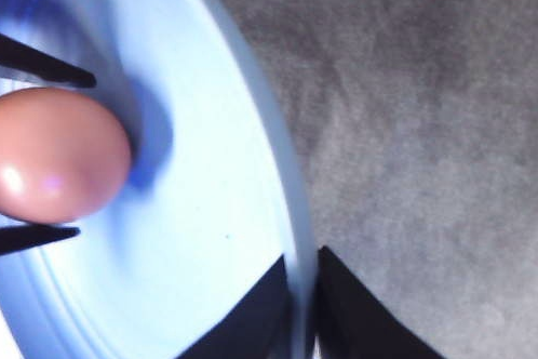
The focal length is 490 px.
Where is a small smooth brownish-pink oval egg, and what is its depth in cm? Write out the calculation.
Location: (45, 154)
Edges: (45, 88), (45, 223)
Size in pixels = 223 − 88 = 135 px
Physical size ≈ 4.2 cm
Distance = focal length × physical size / size in pixels = 490 × 4.2 / 135 = 15.2 cm
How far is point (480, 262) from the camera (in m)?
0.180
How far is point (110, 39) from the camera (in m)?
0.162
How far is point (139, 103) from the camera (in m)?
0.164
